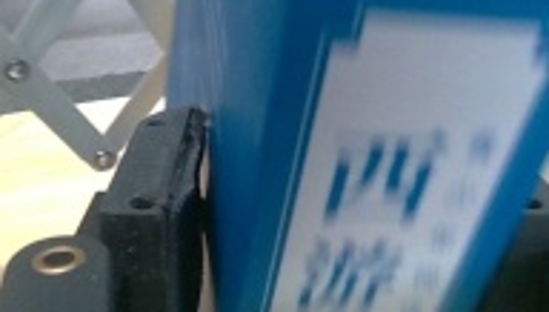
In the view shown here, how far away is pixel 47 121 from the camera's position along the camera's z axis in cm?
25.0

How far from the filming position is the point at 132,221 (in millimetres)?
71

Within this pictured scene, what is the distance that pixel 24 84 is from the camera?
0.767 ft

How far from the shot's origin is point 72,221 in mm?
303

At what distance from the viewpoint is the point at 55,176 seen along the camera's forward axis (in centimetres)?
32.6

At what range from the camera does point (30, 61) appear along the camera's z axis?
22.9cm

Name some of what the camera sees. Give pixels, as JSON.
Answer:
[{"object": "blue book", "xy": [378, 67]}]

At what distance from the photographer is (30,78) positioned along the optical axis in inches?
9.21

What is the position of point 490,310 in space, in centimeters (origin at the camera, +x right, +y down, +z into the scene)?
(2.7, 1.9, 8.0)

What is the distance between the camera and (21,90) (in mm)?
235
